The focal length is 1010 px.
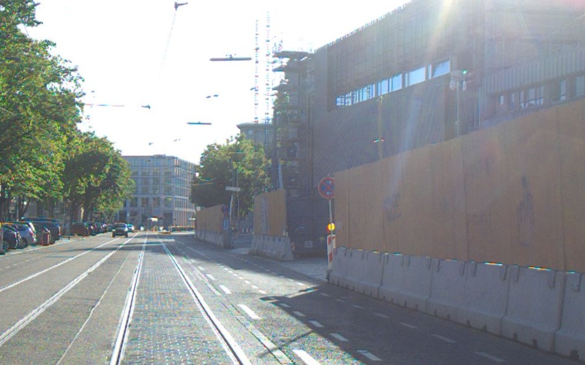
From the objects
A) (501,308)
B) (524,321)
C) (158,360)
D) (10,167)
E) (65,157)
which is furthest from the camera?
(65,157)

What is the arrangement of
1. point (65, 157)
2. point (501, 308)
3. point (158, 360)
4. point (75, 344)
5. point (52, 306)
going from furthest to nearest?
point (65, 157) > point (52, 306) > point (501, 308) > point (75, 344) > point (158, 360)

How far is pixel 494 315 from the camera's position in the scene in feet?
50.5

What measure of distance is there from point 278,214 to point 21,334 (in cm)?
3298

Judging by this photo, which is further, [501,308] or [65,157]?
[65,157]

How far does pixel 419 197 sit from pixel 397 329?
16.5ft

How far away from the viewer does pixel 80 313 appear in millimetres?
16832

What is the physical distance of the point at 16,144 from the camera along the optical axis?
50.9m

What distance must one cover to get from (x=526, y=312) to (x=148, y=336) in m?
5.28

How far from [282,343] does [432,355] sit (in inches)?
80.3

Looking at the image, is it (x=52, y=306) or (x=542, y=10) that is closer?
(x=52, y=306)

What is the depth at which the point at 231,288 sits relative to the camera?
25150mm

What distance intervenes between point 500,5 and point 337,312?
58845 mm

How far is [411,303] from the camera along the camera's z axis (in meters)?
20.2

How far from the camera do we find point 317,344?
515 inches

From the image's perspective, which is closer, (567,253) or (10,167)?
(567,253)

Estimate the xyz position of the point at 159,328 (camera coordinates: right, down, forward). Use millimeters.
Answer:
(-1978, 2078, 14876)

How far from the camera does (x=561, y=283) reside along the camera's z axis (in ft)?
43.5

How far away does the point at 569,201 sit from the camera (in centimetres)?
1314

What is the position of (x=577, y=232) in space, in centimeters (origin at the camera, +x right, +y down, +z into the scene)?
(352, 59, 1297)

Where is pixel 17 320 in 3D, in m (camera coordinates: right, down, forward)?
(-4.26, 2.04, 15.28)

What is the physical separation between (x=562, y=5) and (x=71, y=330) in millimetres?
69261

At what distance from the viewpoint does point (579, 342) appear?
40.8 ft
